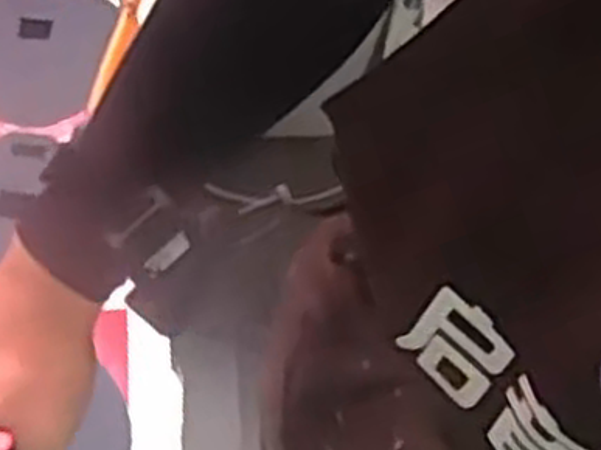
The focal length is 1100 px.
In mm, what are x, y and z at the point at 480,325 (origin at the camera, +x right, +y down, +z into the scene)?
(59, 33, 370)

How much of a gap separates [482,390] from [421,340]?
26mm

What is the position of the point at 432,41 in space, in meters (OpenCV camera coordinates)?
(0.042, -0.060, 0.359)

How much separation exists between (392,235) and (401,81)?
5.4 centimetres

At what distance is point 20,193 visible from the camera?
2.710 feet

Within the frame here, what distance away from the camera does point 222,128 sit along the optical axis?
0.58m

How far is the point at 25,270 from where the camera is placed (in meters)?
0.51

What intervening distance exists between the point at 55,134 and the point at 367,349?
0.44 meters

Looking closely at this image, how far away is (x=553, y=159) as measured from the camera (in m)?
0.33

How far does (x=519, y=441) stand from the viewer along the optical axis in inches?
14.39

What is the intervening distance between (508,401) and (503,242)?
5.3 cm

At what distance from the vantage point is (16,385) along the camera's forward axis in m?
0.50

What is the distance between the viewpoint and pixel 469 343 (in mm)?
374

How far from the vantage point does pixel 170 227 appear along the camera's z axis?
0.52m

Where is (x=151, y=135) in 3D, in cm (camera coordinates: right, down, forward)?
(-7.7, -4.6, 56.1)

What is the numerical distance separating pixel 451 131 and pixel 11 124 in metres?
0.57

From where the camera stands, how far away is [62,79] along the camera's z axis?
88.7cm
